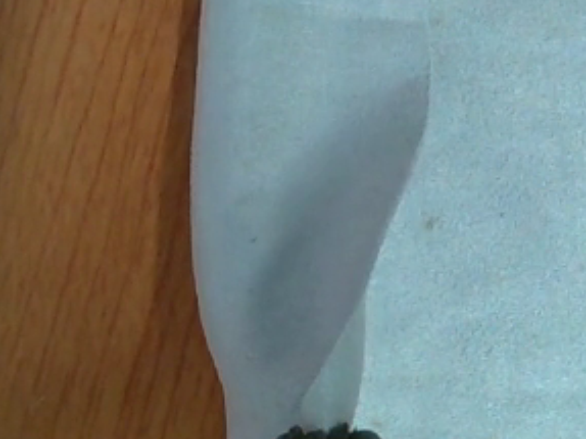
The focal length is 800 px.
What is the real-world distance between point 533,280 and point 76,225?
77 millimetres

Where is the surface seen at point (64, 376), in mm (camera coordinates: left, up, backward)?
(38, -26, -135)

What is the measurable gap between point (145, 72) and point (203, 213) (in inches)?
1.01

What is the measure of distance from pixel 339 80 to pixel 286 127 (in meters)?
0.012

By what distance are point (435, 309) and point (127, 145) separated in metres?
0.058

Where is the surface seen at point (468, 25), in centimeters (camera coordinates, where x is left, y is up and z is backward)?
(-2.9, 3.2, -13.2)

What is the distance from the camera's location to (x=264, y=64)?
0.131 m

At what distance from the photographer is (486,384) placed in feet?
0.435

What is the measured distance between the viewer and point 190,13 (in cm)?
13.4

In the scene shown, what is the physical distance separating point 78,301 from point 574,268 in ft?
0.272

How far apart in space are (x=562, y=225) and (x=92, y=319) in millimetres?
80

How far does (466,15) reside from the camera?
13.2 centimetres

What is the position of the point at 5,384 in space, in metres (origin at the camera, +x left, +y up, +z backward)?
(0.048, -0.028, -0.135)

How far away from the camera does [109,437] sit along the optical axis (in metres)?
0.135

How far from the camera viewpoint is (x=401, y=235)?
133mm

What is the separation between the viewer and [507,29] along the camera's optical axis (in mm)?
132

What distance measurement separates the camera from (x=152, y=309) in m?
0.135

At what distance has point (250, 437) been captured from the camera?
0.430 feet
